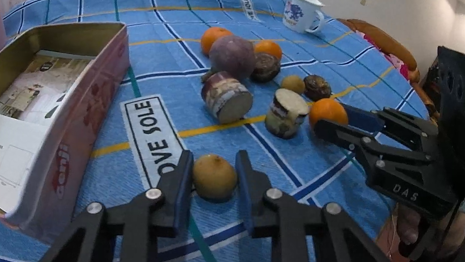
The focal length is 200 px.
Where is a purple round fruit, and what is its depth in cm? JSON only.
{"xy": [232, 53], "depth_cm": 18.0}
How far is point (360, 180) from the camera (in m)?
0.14
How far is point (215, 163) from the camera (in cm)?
10.4
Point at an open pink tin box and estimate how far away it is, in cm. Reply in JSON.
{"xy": [60, 114], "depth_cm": 8.0}
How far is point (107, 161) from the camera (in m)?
0.12
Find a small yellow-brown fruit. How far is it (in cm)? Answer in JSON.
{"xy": [215, 176], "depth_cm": 10.0}
